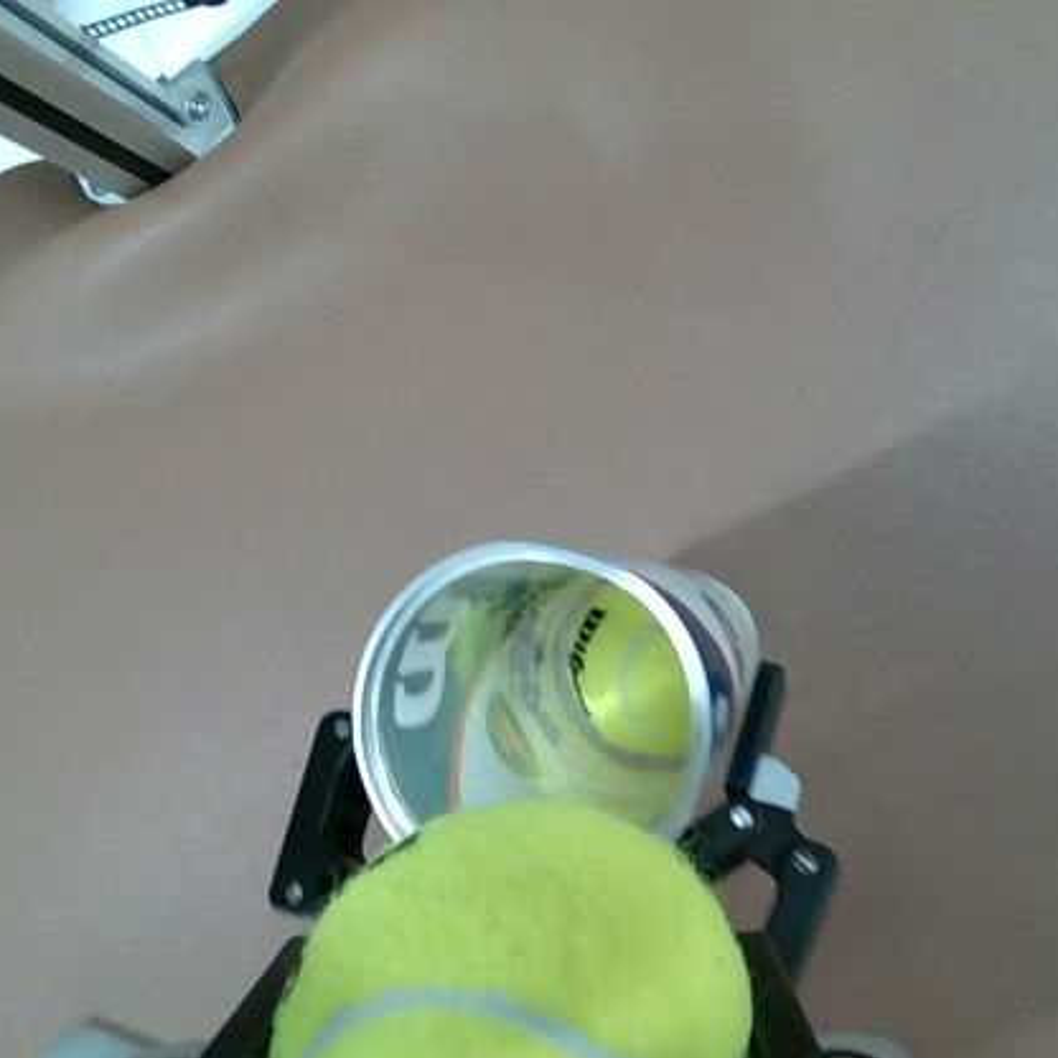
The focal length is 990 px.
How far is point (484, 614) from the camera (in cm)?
23.2
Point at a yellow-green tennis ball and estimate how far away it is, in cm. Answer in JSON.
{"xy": [512, 1036], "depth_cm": 11.7}
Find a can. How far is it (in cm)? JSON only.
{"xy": [532, 672], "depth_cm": 24.2}
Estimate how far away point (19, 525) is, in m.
0.47
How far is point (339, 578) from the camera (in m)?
0.43
